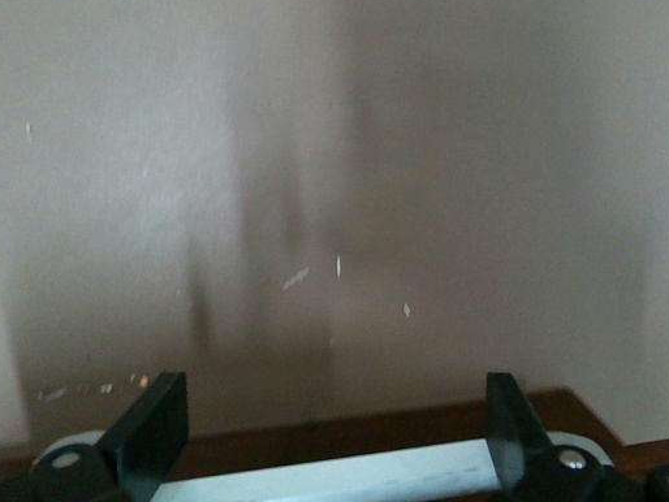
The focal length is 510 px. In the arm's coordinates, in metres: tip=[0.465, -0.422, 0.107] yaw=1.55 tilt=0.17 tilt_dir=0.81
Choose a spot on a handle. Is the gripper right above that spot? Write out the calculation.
Handle: pixel (337, 479)
Where the gripper would land: (322, 268)
Error right in the picture ≈ -0.002 m
Error up in the picture ≈ -0.022 m
Picture right, in the arm's axes = (cos(yaw), sin(yaw)) = (cos(1.55), sin(1.55)) = (0.021, 1.000)
Picture up, in the arm's axes = (-sin(yaw), cos(yaw)) = (-1.000, 0.021)
Move = error right × picture right + error up × picture up = -0.002 × (0.021, 1.000) + (-0.022) × (-1.000, 0.021) = (0.022, -0.002) m
Goal = tip + move = (0.465, -0.422) + (0.022, -0.002) = (0.487, -0.424) m
Length of the move = √(0.022² + (-0.002)²) = 0.022 m
Lined up (within 0.02 m)? 0.022 ≥ 0.02, so no
